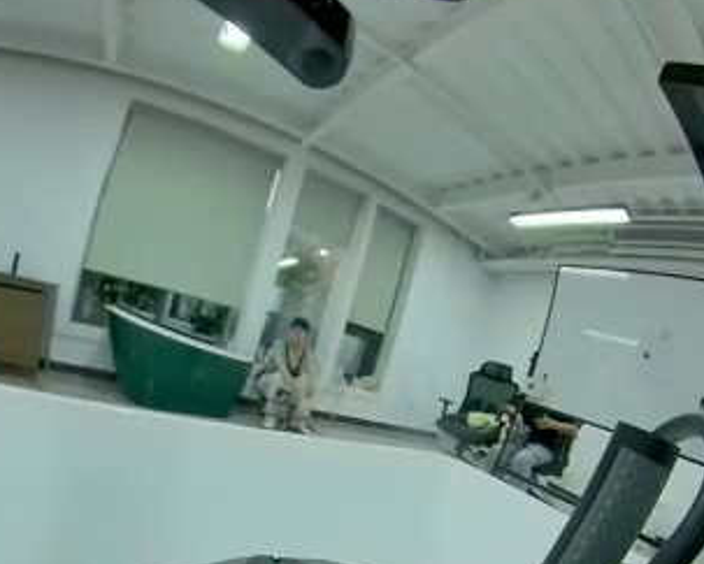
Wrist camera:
**Where along the depth axis is the spot at (535, 291), counting from the camera (feet)? Just the number.**
15.4

**What's the camera's distance to the spot at (396, 353) (feet)? Just the number.**
14.0

**Guess how far the spot at (577, 254) is from the lens. Answer in feet. Just the number.**
13.4

**Between the spot at (259, 497) and the spot at (535, 291), what's the distance (feet)? Just the number.**
15.9

**the spot at (424, 502) further than 5.5 ft from cam
Yes or no?**
no

**How much is the distance from the spot at (577, 254) to the spot at (428, 298) (feet)? Just the number.**
6.1

**Is it the spot at (259, 497) or the spot at (428, 298) that's closer to the camera?**
spot at (259, 497)

**Work out how far the spot at (224, 330) is from the camera's viewpoint. Answer in feet. Just the number.**
10.7

